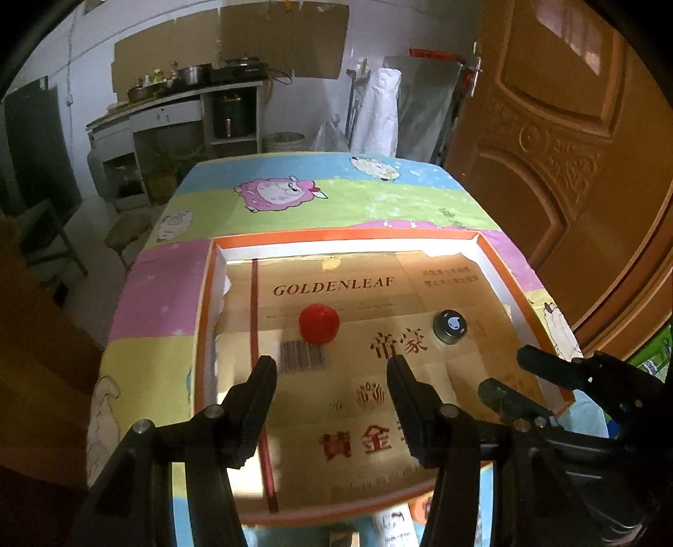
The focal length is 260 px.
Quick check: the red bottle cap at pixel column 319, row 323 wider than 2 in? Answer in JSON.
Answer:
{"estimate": false}
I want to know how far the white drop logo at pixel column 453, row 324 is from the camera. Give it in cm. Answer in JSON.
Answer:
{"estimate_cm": 20}
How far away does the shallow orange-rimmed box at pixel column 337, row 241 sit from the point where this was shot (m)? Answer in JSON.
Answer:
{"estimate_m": 0.25}
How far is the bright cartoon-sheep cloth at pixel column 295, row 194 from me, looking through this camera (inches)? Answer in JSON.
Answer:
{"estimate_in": 14}
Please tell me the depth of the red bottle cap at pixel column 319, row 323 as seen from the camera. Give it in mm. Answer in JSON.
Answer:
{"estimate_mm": 186}
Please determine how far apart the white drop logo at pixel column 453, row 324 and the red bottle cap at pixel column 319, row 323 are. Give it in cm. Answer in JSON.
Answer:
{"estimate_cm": 11}
